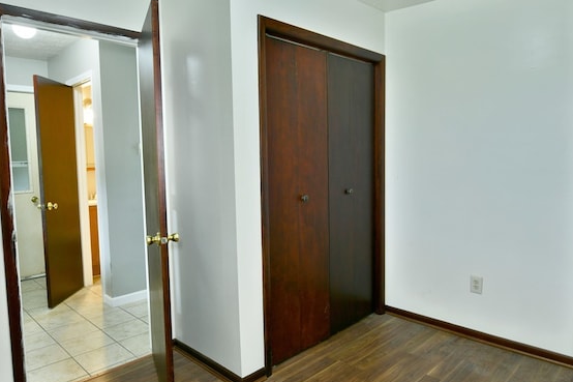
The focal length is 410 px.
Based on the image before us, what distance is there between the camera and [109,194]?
3516 millimetres

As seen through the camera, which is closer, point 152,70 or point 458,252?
point 152,70

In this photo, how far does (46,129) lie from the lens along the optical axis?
353 cm

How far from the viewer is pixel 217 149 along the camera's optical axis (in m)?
2.27

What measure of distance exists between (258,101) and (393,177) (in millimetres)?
1372

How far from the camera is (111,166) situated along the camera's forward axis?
352cm

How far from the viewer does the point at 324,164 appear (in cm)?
274

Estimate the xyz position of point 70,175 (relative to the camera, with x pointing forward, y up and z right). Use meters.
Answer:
(3.83, 0.14, -1.99)

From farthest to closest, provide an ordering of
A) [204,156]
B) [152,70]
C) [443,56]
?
[443,56]
[204,156]
[152,70]

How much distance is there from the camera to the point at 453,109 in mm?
2772

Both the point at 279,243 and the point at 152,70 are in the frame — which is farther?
the point at 279,243

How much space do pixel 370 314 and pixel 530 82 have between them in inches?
77.5

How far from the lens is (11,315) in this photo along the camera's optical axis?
2069 millimetres

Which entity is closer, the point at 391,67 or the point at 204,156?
the point at 204,156

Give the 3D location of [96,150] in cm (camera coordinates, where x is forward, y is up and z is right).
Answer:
(355, 35, -162)

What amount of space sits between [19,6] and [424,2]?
244cm

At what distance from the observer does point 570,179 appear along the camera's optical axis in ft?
7.64

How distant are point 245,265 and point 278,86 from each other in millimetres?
1053

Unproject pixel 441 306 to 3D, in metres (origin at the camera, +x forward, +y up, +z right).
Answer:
(2.95, -0.83, 1.11)

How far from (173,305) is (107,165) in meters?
1.43

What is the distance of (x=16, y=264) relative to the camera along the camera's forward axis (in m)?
2.10

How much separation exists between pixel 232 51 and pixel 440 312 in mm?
2269

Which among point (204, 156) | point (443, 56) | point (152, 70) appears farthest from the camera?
point (443, 56)
